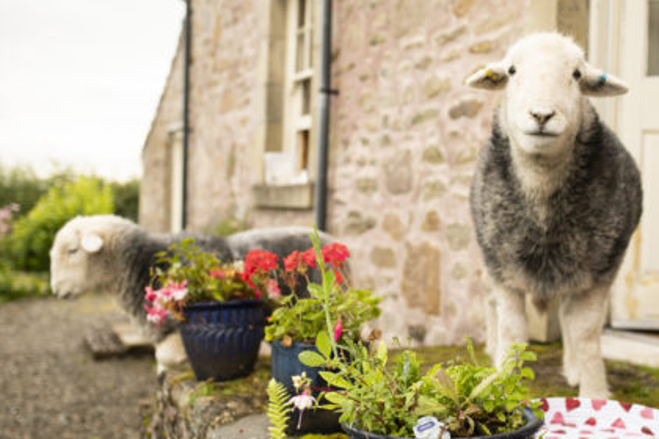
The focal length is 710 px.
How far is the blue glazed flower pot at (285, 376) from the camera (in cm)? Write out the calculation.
Edge pixels: (294, 341), (321, 433)
Real size: about 34.1 cm
Size in pixels = sqrt((321 - 294)^2 + (433 - 341)^2) = 96 px
Depth = focal length * real size / size in pixels = 710 * 34.1 / 96 = 252.2 cm
